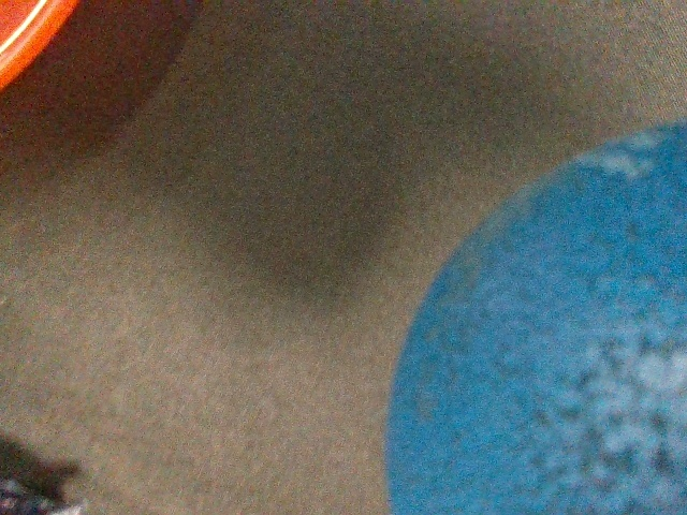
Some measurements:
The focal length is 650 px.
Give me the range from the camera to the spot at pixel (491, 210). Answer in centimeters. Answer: ~16.1 cm
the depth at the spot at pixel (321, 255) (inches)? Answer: ~6.4 in
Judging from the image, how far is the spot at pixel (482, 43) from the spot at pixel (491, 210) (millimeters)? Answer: ~41 mm
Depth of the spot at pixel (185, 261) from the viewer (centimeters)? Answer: ~16.3 cm
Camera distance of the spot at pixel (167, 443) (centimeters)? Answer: ~16.5 cm
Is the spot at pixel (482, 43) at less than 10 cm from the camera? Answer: no
